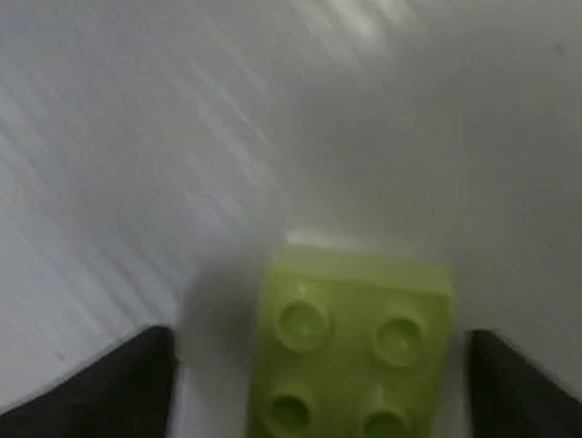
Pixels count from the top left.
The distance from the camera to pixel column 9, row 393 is 0.164 m.
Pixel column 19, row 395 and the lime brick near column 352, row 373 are 0.072 m apart.
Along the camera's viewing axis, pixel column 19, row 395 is 0.164 m out.
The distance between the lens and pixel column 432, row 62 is 0.140 m.
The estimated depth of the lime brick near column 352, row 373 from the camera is 0.132 m.
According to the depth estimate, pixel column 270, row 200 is 0.149 m from the camera.
